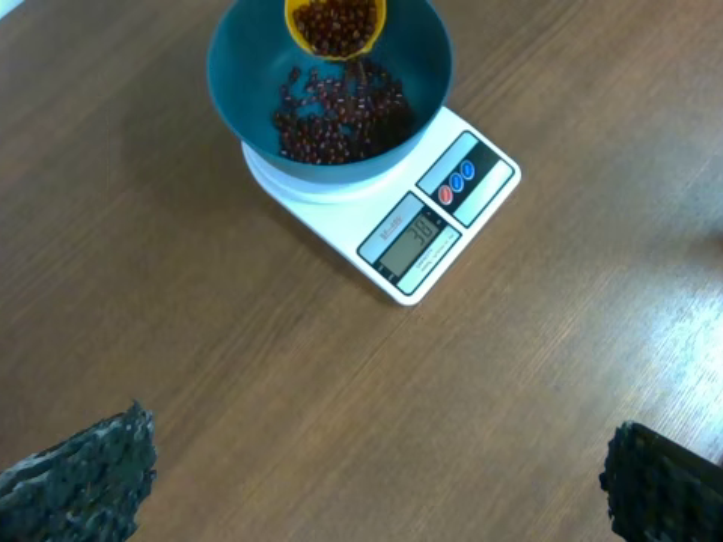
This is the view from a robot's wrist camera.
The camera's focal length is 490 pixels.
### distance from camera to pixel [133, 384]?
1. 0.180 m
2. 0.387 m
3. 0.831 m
2.

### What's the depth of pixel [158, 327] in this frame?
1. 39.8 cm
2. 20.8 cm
1.

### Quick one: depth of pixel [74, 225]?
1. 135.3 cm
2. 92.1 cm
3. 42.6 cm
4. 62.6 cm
3.

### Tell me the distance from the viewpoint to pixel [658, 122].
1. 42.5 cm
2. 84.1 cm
1.

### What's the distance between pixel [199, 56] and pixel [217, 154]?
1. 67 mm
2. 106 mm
2.

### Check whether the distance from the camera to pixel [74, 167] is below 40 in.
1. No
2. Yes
2.

